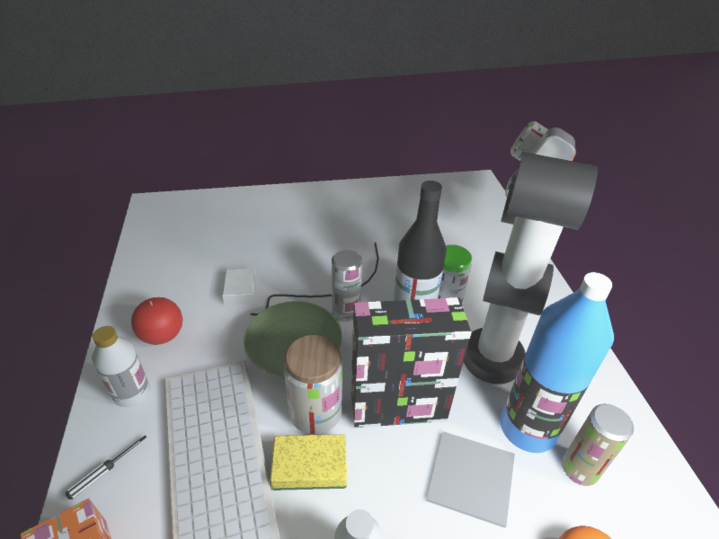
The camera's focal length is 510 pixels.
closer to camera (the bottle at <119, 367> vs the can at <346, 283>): The bottle
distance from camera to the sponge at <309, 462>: 27.7 inches
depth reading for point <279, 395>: 32.1 inches
